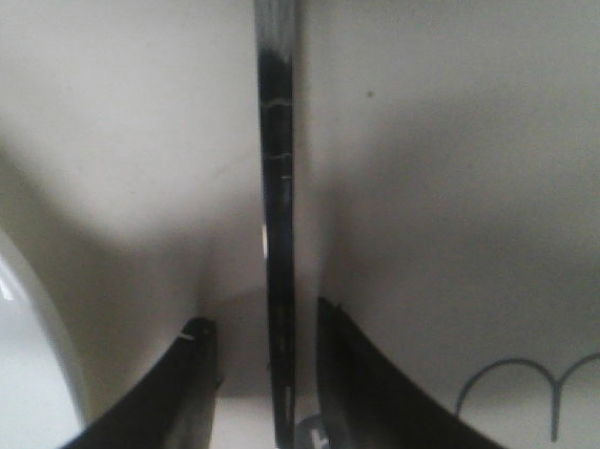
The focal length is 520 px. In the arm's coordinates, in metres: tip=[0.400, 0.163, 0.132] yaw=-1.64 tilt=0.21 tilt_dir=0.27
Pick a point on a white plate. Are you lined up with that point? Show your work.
White plate: at (1, 403)
Spot straight below the gripper: (275, 338)
Error right in the picture ≈ -0.068 m
Error up in the picture ≈ -0.016 m
Picture right, in the arm's axes = (cos(yaw), sin(yaw)) = (cos(-1.64), sin(-1.64)) = (-0.069, -0.998)
Picture up, in the arm's axes = (-sin(yaw), cos(yaw)) = (0.998, -0.069)
Move = error right · picture right + error up · picture up = -0.068 · (-0.069, -0.998) + (-0.016) · (0.998, -0.069) = (-0.011, 0.069) m
Target = tip + move = (0.400, 0.163) + (-0.011, 0.069) = (0.389, 0.232) m
Length of the move = √((-0.011)² + 0.069²) = 0.070 m
Lined up (within 0.02 m)? 0.070 ≥ 0.02, so no
